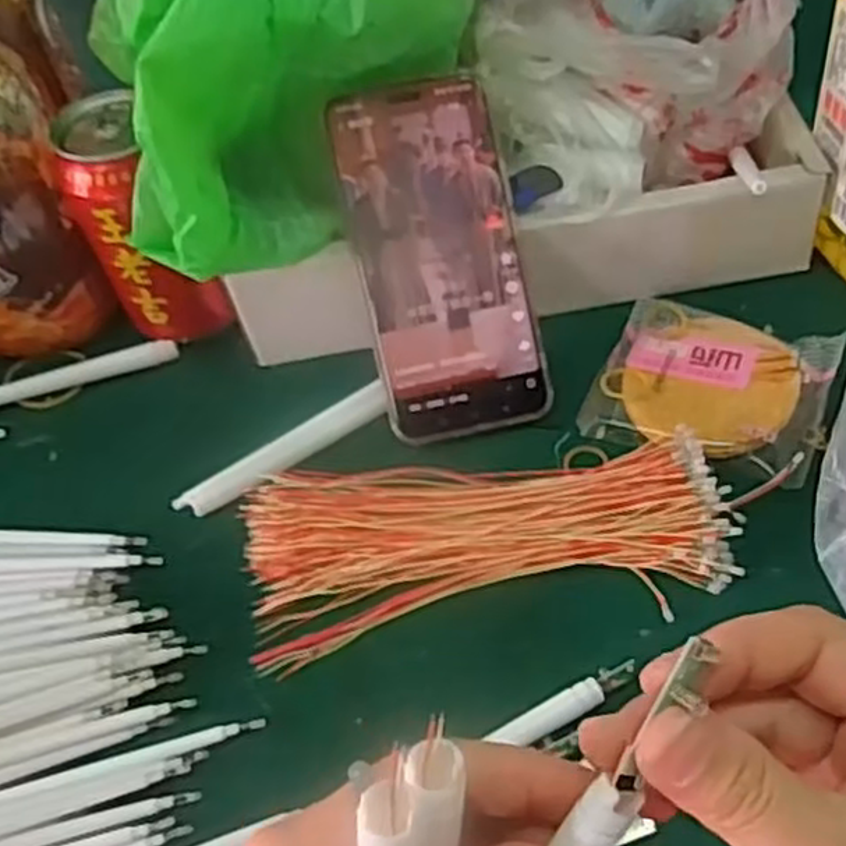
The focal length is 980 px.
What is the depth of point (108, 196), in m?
0.46
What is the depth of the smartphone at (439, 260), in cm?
45.6
